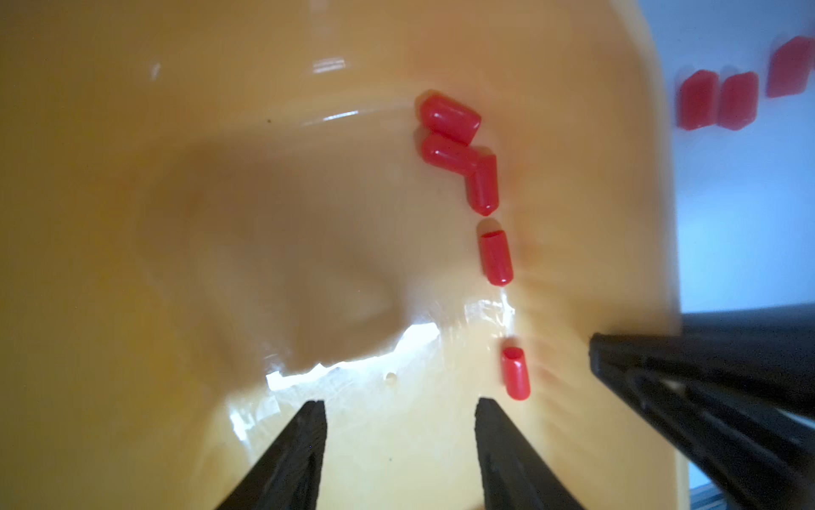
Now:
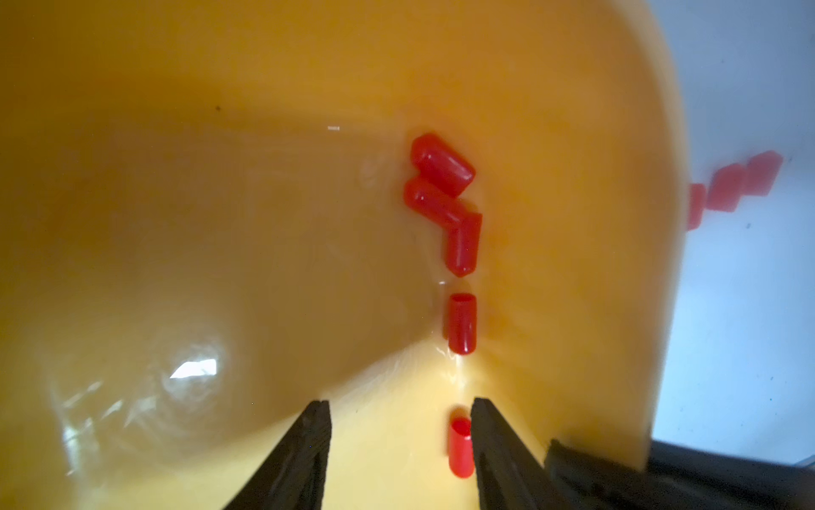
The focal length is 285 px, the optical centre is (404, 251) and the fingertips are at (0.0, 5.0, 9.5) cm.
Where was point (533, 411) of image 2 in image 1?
[575, 318]
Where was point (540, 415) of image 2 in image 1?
[581, 320]
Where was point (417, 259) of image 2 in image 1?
[445, 211]
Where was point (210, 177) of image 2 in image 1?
[274, 178]
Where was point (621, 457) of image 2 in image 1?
[656, 330]
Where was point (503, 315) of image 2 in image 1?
[533, 241]
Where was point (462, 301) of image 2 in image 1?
[492, 236]
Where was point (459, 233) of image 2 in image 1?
[477, 176]
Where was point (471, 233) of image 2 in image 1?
[489, 174]
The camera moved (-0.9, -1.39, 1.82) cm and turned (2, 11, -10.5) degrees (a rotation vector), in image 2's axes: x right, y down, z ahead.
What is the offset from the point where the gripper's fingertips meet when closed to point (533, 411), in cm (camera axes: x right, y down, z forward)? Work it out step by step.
Same point in image 1: (575, 318)
Lens distortion: small, but non-square pixels can throw off triangulation
Estimated depth ≈ 10.1 cm
Right of the camera ≈ 4.6 cm
Down from the camera ≈ 5.3 cm
From the fingertips = (right, down, depth) − fingertips = (4.6, 5.3, 10.1) − (0.0, 5.0, 9.5) = (4.6, 0.3, 0.6) cm
Between the fingers? maybe
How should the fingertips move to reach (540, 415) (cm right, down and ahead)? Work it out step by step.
Same point in image 1: (581, 320)
Lens distortion: small, but non-square pixels can throw off triangulation
Estimated depth ≈ 9.9 cm
Right of the camera ≈ 4.7 cm
Down from the camera ≈ 5.3 cm
From the fingertips = (right, down, depth) − fingertips = (4.7, 5.3, 9.9) − (0.0, 5.0, 9.5) = (4.7, 0.3, 0.4) cm
Between the fingers? maybe
